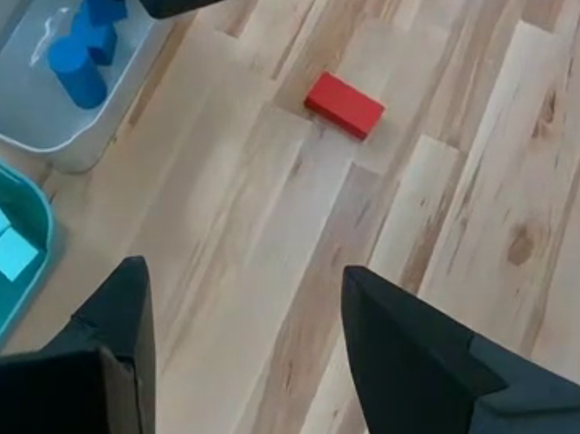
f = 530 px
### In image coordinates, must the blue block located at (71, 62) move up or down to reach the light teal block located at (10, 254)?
down

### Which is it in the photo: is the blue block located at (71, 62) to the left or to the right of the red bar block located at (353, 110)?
left

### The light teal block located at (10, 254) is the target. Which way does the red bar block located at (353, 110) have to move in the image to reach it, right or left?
left

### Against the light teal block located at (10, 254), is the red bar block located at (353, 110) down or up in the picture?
up

